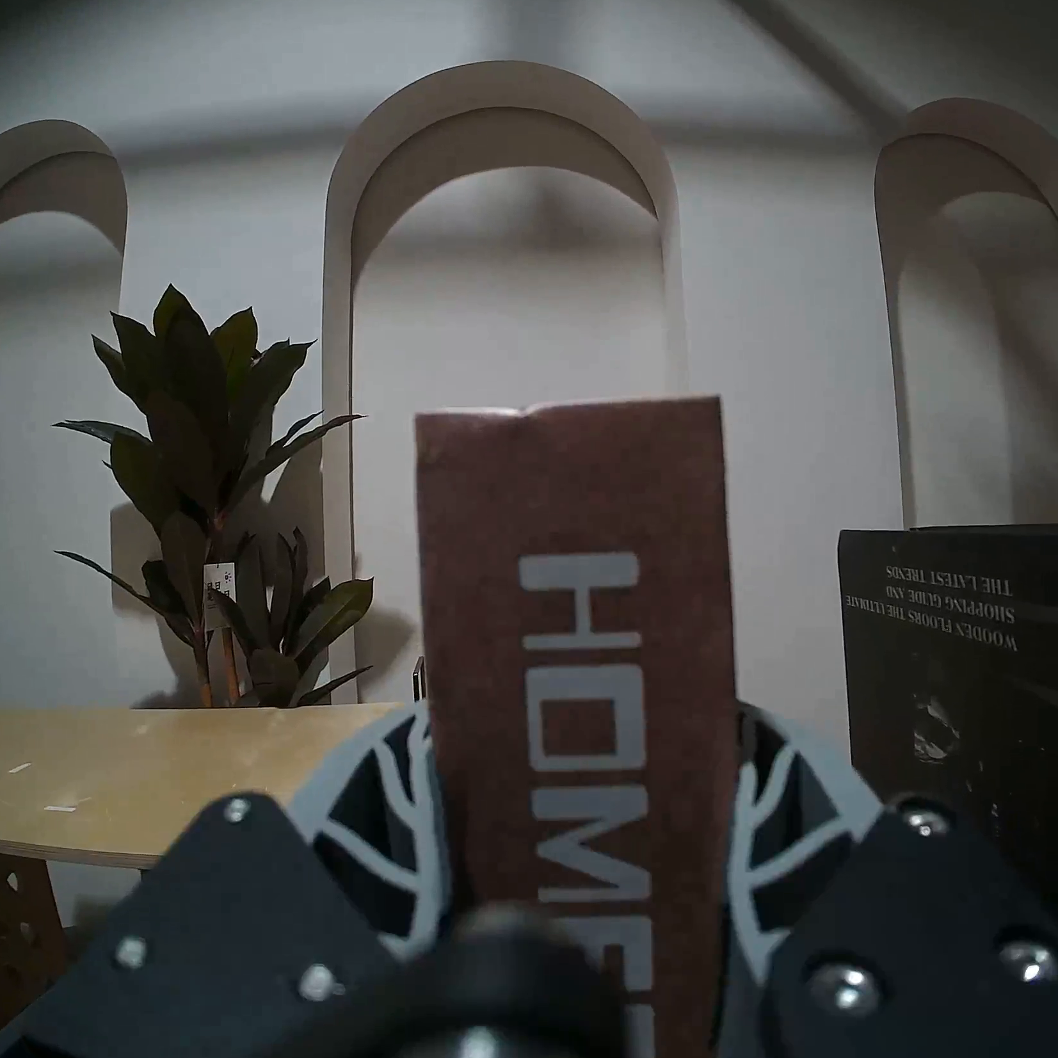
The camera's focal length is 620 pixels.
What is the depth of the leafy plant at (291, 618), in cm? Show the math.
Actual size ≈ 26.6 cm
Opposite edges: (233, 629), (370, 604)
Apparent size = √((370 - 233)² + (629 - 604)²) = 139 px
Depth = focal length · actual size / apparent size = 620 · 26.6 / 139 = 118.6 cm
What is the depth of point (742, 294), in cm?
138.9
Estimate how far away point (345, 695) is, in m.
1.421
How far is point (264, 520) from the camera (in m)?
1.277
